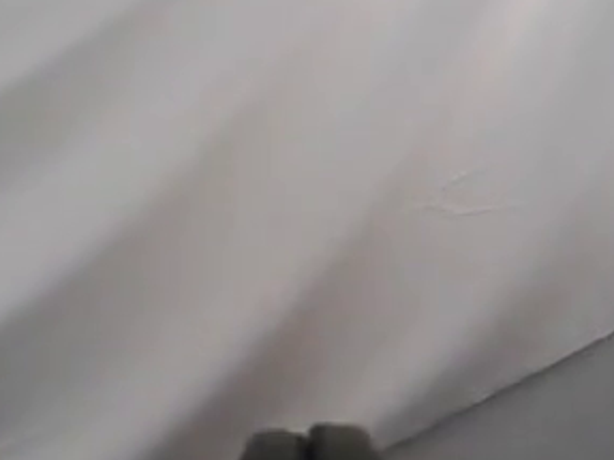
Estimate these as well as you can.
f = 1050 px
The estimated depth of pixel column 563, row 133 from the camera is 112 cm.
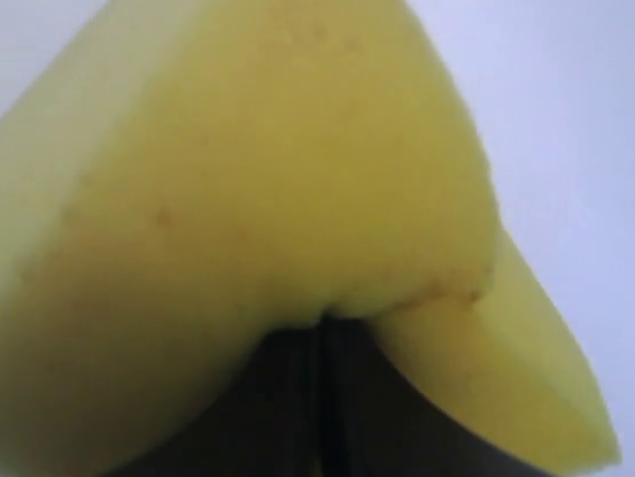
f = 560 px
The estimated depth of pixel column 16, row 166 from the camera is 11 cm.
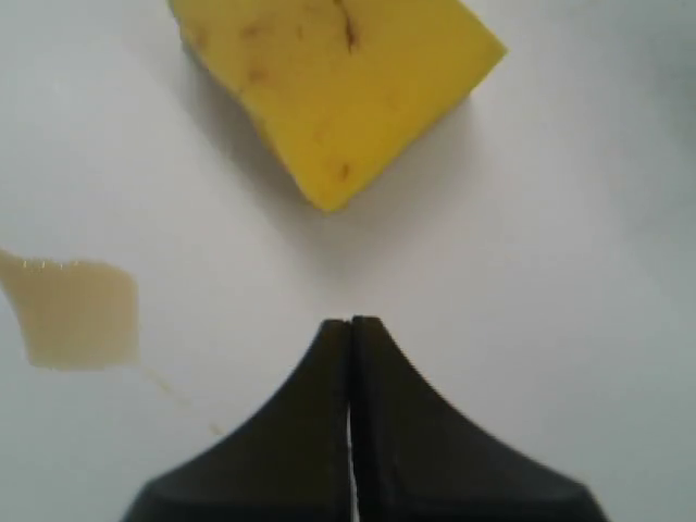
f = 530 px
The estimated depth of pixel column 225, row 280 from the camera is 28 cm.
